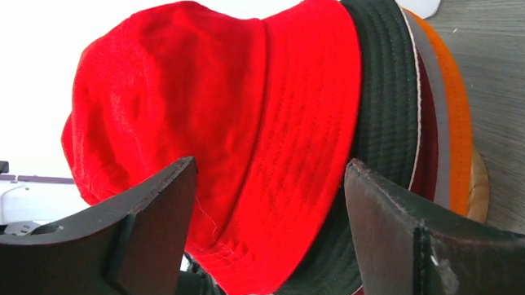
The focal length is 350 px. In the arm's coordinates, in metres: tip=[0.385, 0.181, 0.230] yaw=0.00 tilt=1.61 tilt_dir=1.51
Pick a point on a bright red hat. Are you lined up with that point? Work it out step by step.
Bright red hat: pixel (206, 85)
Where the gripper would land, going straight down: (524, 274)
Offset right in the picture ~ -0.024 m
Offset up in the picture ~ 0.058 m
Picture right, in the arm's axes = (cos(yaw), sin(yaw)) = (cos(0.00), sin(0.00)) = (1.000, 0.000)
Picture up, in the arm's axes = (-sin(yaw), cos(yaw)) = (0.000, 1.000)
Move = offset right * picture right + offset up * picture up = -0.024 * (1.000, 0.000) + 0.058 * (0.000, 1.000) = (-0.024, 0.058) m
Goal = tip + move = (0.385, 0.181) + (-0.024, 0.058) = (0.361, 0.239) m
Length of the move = sqrt((-0.024)**2 + 0.058**2) = 0.063 m
Lined up (within 0.02 m)? 0.063 >= 0.02, so no
